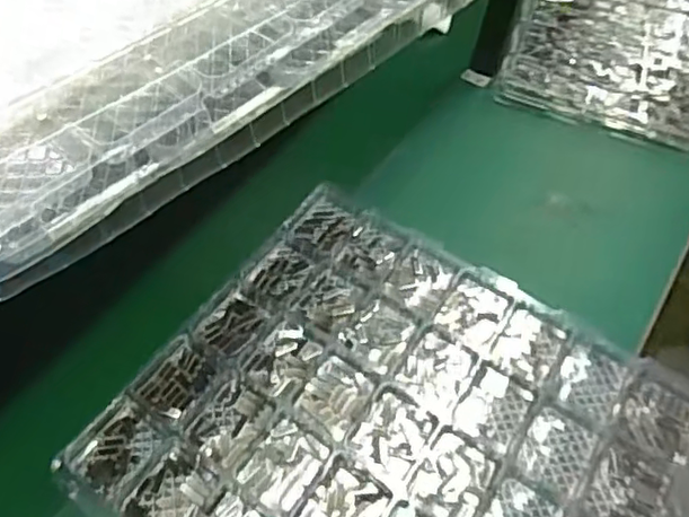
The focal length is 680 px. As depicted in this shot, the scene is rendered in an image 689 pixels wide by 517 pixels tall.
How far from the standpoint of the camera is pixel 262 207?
981mm

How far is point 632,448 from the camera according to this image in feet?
2.562

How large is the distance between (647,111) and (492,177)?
25.7cm

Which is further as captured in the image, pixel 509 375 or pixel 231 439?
pixel 509 375

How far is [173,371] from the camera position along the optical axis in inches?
29.67

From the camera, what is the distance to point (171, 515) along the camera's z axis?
0.668 m

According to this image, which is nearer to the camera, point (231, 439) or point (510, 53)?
point (231, 439)

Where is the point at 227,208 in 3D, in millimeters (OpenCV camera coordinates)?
(-170, -73, 954)

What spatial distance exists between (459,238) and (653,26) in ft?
1.897

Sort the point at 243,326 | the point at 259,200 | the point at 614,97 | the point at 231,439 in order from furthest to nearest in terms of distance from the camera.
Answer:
1. the point at 614,97
2. the point at 259,200
3. the point at 243,326
4. the point at 231,439

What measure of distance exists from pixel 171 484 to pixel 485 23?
0.822 meters

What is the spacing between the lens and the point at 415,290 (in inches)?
33.79

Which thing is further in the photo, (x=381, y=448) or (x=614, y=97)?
(x=614, y=97)

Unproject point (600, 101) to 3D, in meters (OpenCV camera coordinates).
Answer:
(0.389, -0.248, 1.105)

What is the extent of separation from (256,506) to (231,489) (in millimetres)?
29

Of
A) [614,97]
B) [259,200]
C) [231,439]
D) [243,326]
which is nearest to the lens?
[231,439]

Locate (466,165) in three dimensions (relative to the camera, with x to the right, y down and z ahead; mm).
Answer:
(182, -147, 1079)

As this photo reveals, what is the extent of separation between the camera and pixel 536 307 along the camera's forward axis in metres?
0.867

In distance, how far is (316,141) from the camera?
1026 mm

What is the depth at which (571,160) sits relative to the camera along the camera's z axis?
107.9 cm

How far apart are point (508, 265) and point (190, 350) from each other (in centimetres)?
48.8

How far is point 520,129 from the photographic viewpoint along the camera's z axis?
43.25 inches

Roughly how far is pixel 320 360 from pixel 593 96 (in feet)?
2.097
